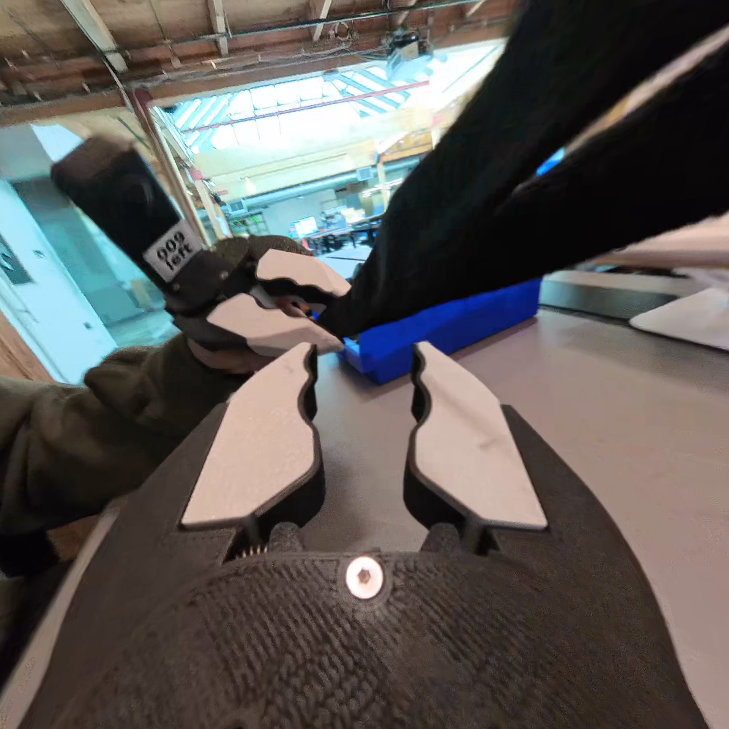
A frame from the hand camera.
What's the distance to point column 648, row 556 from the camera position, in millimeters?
156 mm
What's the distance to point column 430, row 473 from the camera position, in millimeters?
72 mm
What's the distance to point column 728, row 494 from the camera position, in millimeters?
172 mm
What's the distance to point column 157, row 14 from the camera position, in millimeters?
3325 mm
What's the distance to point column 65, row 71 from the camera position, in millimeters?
3499 mm
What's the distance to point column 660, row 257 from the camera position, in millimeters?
258 mm
